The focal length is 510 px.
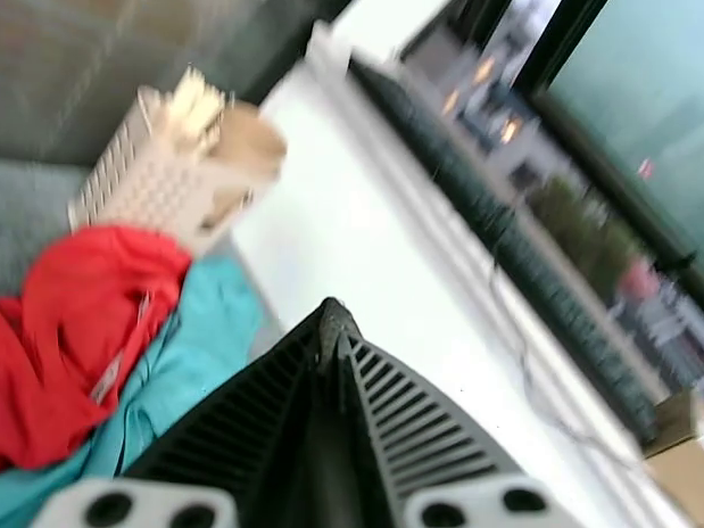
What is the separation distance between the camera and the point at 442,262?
1.720 ft

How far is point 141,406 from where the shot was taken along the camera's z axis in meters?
0.39

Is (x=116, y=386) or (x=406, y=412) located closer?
(x=406, y=412)

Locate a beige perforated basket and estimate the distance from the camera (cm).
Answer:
(170,150), 41.8 cm

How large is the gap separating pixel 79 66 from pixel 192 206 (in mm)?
204

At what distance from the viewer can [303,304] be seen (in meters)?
0.62

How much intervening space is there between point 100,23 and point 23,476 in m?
0.42

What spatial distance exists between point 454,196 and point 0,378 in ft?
1.37

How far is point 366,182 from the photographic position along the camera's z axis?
570 millimetres

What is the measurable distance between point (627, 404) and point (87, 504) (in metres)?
0.48

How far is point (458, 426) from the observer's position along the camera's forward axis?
0.300 ft

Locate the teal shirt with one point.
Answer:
(181,365)

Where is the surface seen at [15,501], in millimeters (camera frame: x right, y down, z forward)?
(-202, 142, 306)

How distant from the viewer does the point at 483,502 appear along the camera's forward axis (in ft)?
0.24

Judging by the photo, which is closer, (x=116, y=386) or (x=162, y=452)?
(x=162, y=452)

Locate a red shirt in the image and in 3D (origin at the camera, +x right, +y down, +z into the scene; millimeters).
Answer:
[66,343], at (-210, 58, 379)

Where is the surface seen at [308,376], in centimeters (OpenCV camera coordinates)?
(-1.0, 2.5, 11.4)

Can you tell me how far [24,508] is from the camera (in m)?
0.31

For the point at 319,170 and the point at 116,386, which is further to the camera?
the point at 319,170

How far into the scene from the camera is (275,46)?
0.66 meters
